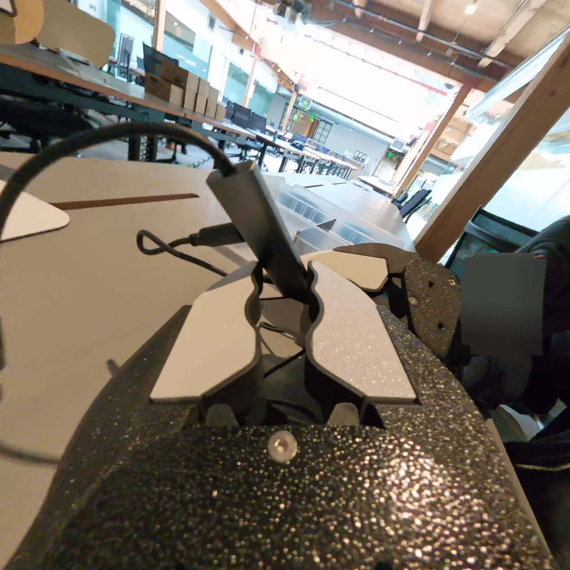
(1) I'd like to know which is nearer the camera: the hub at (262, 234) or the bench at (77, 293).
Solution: the hub
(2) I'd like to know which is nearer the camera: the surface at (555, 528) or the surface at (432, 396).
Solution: the surface at (432, 396)
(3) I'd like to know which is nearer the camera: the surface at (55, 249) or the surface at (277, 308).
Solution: the surface at (277, 308)
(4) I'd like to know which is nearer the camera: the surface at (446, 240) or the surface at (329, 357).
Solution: the surface at (329, 357)
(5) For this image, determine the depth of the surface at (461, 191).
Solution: 1369mm
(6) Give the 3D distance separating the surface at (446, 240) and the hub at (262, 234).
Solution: 1726mm
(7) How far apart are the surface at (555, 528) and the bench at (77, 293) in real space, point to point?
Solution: 456mm
